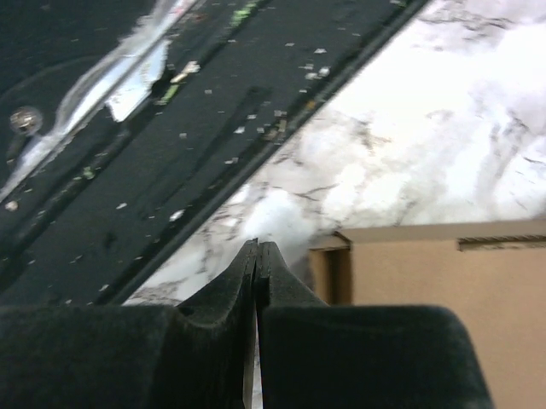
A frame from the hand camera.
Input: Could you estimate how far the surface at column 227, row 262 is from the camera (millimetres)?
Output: 154 mm
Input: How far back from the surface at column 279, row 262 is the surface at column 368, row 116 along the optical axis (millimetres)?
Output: 36 mm
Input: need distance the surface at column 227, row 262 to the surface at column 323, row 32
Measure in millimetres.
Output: 112 mm
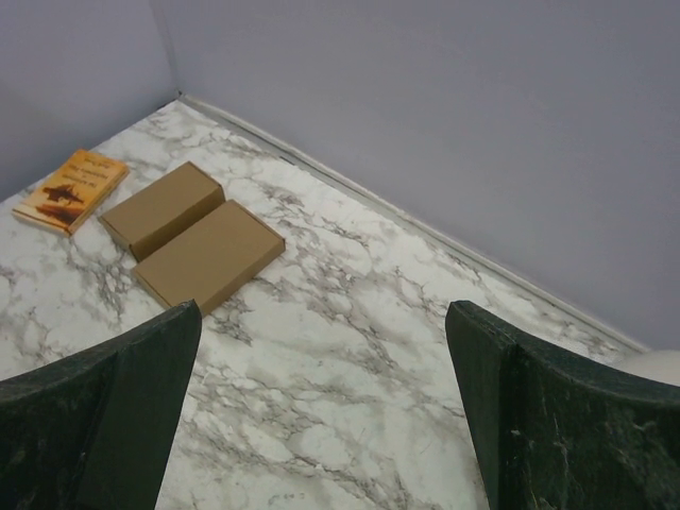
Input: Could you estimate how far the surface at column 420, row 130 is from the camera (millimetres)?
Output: 630 mm
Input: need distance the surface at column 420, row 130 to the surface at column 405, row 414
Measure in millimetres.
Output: 409 mm
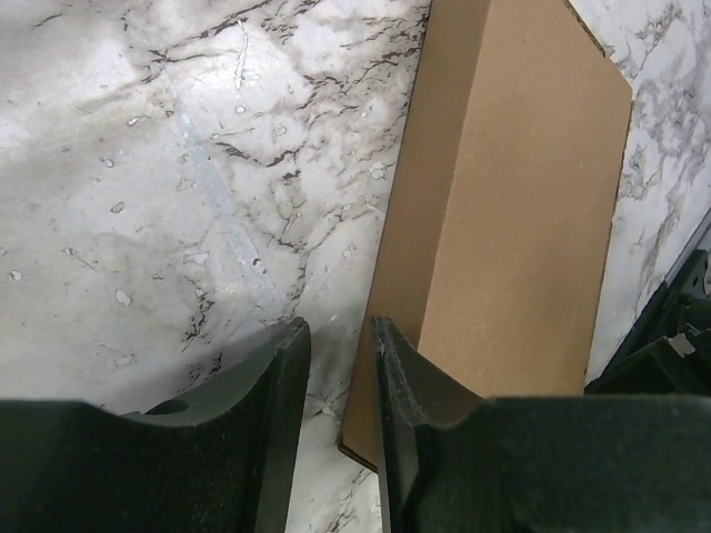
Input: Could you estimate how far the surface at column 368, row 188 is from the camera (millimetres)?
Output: 166 mm
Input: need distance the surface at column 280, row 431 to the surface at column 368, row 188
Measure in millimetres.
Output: 101 mm
